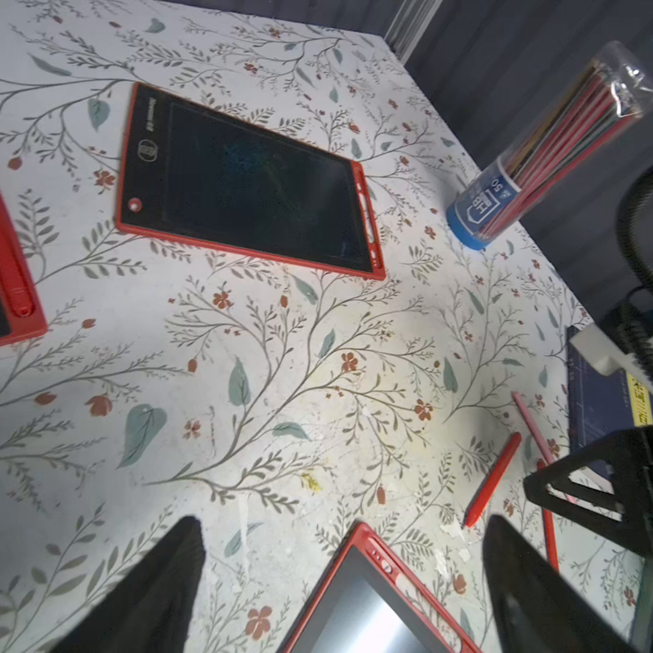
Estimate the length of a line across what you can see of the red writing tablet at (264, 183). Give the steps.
Actual span ≈ 22.3 cm
Edges: (123, 156), (371, 204)
Span in the image = √((371 - 123)² + (204 - 156)²) = 253 px
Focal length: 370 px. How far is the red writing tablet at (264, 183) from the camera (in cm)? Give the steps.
Depth = focal length × actual span / span in the image = 370 × 22.3 / 253 = 32.6 cm
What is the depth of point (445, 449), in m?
0.300
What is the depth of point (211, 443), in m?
0.217
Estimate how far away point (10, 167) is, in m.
0.228
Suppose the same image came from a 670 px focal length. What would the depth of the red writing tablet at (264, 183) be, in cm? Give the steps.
Depth = focal length × actual span / span in the image = 670 × 22.3 / 253 = 59.1 cm
